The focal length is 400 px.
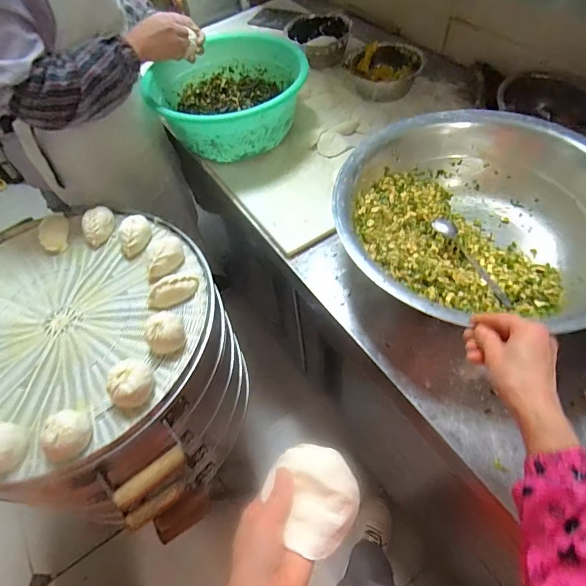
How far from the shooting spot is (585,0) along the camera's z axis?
2.664ft

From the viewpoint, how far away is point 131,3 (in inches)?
33.65

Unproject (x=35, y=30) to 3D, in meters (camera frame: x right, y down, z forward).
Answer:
(-0.427, -0.436, 0.667)

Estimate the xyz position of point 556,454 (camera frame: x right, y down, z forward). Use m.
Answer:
(0.217, 0.133, 0.331)

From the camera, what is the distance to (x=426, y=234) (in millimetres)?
721

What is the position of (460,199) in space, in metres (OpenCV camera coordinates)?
(0.345, -0.192, 0.827)

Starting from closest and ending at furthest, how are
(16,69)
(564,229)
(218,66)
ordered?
1. (16,69)
2. (564,229)
3. (218,66)

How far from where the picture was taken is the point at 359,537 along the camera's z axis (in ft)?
3.717

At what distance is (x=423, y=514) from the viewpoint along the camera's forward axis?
3.685 feet

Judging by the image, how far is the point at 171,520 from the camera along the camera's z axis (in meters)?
0.744

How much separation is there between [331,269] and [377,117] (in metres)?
0.441

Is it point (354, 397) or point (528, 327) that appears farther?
point (354, 397)

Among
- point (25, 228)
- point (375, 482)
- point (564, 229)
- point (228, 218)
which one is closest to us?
point (564, 229)

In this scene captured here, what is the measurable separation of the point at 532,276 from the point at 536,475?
0.437 metres

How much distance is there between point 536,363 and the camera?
14.63 inches

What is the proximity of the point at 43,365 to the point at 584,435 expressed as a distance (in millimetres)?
850

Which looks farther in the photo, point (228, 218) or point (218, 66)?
point (228, 218)

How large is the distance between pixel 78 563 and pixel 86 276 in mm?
983

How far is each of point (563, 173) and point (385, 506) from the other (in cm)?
100.3

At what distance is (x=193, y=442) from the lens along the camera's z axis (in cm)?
75.1

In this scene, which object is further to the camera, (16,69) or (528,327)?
(16,69)

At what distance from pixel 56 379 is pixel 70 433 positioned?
14.4cm

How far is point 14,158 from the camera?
91.0 cm
